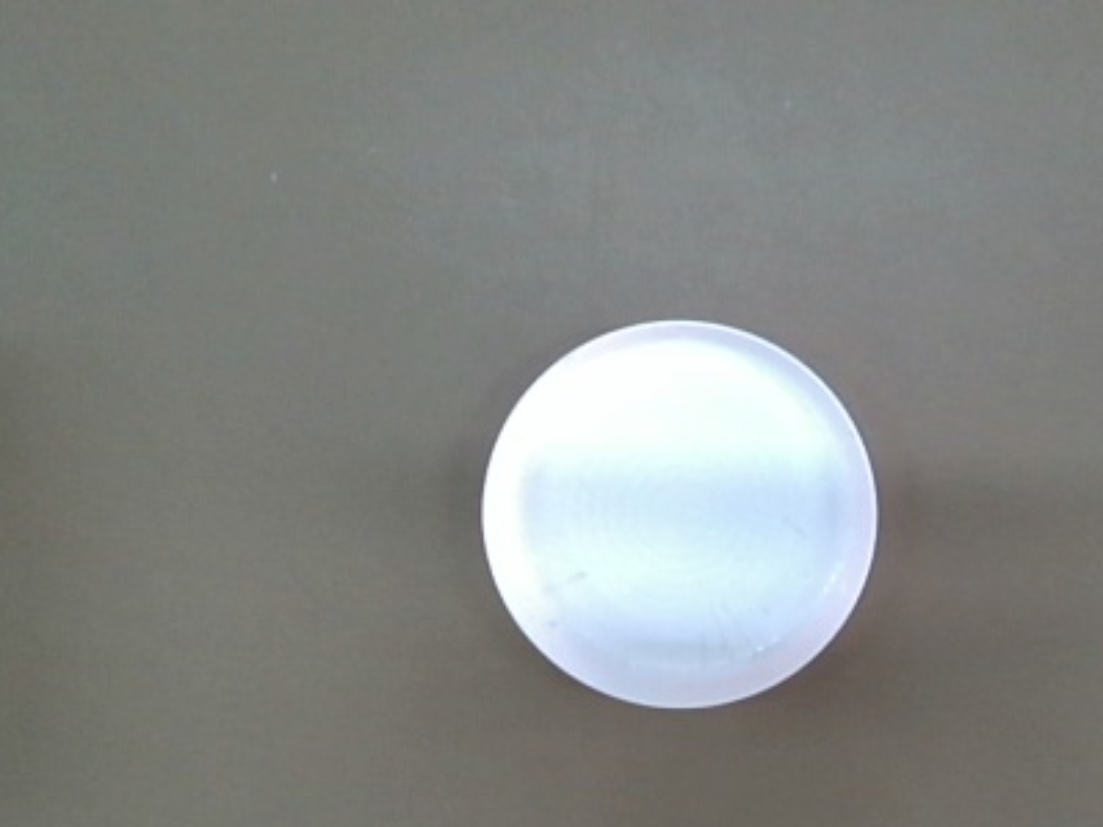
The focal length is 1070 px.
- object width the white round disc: 18.6 cm
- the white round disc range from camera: 52.1 cm
